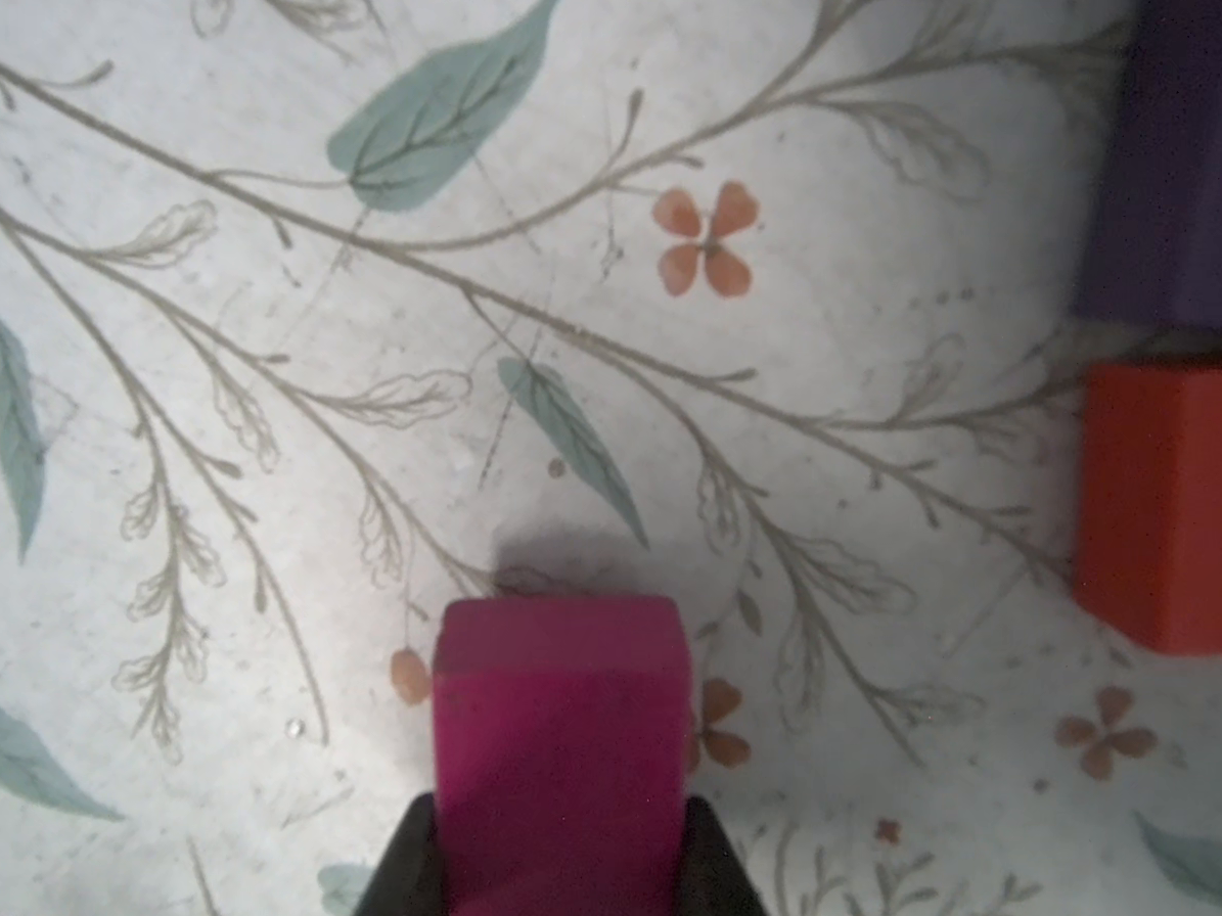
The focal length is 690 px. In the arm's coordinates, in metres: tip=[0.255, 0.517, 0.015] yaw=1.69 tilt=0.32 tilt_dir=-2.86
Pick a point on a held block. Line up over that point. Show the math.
Held block: pixel (557, 803)
Where the gripper would land: (572, 837)
Error right in the picture ≈ -0.001 m
Error up in the picture ≈ 0.015 m
Picture right, in the arm's axes = (cos(yaw), sin(yaw)) = (cos(1.69), sin(1.69)) = (-0.119, 0.993)
Picture up, in the arm's axes = (-sin(yaw), cos(yaw)) = (-0.993, -0.119)
Move = error right × picture right + error up × picture up = -0.001 × (-0.119, 0.993) + 0.015 × (-0.993, -0.119) = (-0.015, -0.003) m
Goal = tip + move = (0.255, 0.517) + (-0.015, -0.003) = (0.240, 0.514) m
Length of the move = √((-0.015)² + (-0.003)²) = 0.015 m
Lined up to begin with (within 0.02 m)? 0.015 < 0.02, so yes
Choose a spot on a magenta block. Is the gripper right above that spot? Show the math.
Magenta block: pixel (557, 728)
Where the gripper would land: (572, 837)
Error right in the picture ≈ -0.001 m
Error up in the picture ≈ 0.024 m
Picture right, in the arm's axes = (cos(yaw), sin(yaw)) = (cos(1.69), sin(1.69)) = (-0.119, 0.993)
Picture up, in the arm's axes = (-sin(yaw), cos(yaw)) = (-0.993, -0.119)
Move = error right × picture right + error up × picture up = -0.001 × (-0.119, 0.993) + 0.024 × (-0.993, -0.119) = (-0.024, -0.004) m
Goal = tip + move = (0.255, 0.517) + (-0.024, -0.004) = (0.231, 0.513) m
Length of the move = √((-0.024)² + (-0.004)²) = 0.024 m
Lined up (within 0.02 m)? 0.024 ≥ 0.02, so no
